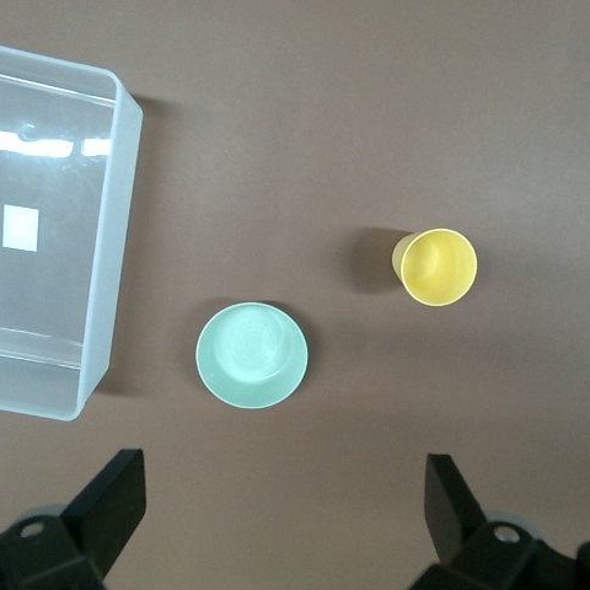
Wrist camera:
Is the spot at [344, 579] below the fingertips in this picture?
Yes.
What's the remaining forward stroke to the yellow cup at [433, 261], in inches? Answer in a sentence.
Ignoring sideways offset, the yellow cup at [433, 261] is ahead of the fingertips along the gripper's axis by 15.3 in.
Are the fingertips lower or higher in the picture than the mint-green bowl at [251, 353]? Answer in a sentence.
In the picture, the fingertips appear lower than the mint-green bowl at [251, 353].
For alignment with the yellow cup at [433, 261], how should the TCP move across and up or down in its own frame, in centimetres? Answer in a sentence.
The sideways and vertical offset from the gripper's axis to the yellow cup at [433, 261] is 14.4 cm right and 7.3 cm up.
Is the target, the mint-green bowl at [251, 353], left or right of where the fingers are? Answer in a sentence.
Compared with the jaws, the mint-green bowl at [251, 353] is off to the left.
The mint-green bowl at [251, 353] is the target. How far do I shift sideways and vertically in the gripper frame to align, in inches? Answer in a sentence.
In the gripper frame, pointing the fingers straight at the mint-green bowl at [251, 353] calls for a shift of 2.6 in left and 1.4 in down.
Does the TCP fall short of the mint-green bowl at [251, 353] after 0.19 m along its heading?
yes
